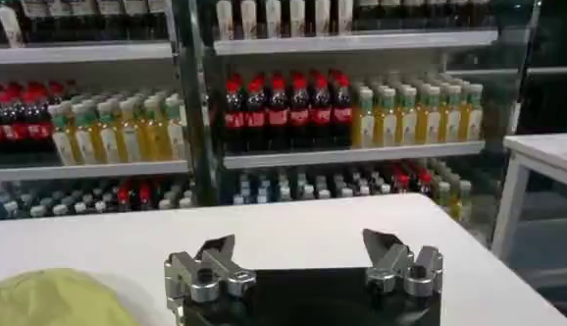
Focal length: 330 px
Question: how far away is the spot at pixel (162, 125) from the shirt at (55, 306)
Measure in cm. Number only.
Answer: 81

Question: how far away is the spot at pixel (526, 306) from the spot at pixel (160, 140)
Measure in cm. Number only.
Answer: 101

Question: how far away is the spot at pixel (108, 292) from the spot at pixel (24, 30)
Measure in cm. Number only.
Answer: 103

